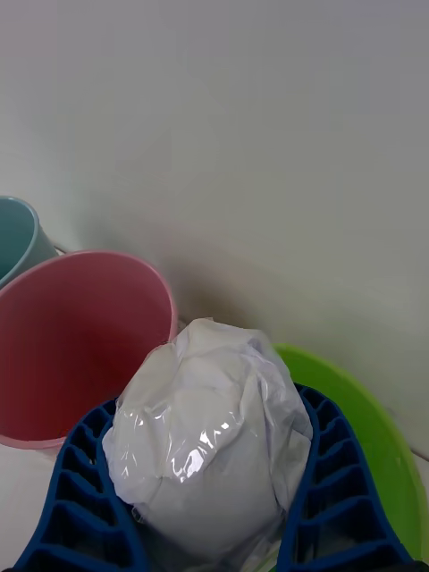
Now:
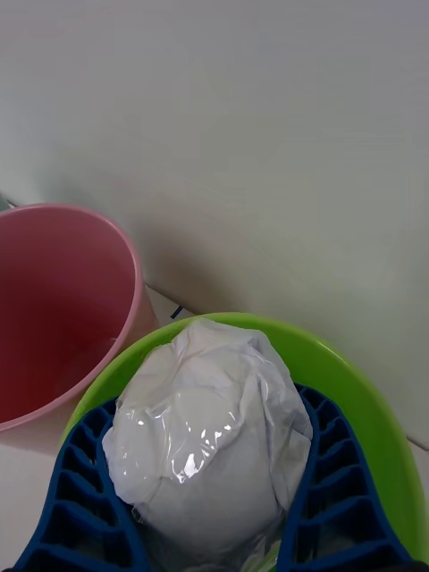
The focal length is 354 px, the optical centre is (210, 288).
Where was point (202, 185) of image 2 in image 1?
[224, 229]
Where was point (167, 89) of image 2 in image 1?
[193, 154]
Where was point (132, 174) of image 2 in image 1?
[162, 220]
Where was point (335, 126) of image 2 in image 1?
[335, 183]
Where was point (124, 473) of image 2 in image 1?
moved
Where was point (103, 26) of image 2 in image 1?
[140, 106]
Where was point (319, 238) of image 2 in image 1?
[328, 273]
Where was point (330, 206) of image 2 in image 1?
[336, 246]
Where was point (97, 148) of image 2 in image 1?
[131, 199]
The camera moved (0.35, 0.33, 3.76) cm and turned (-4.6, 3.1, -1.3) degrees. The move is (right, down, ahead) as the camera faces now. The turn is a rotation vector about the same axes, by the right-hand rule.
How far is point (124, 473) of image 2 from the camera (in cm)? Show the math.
Same point in image 1: it moved, so can't triangulate
Depth ≈ 8.8 cm
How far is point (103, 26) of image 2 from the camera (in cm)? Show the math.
Same point in image 1: (140, 106)
Lens distortion: too large to triangulate
Depth ≈ 23.5 cm
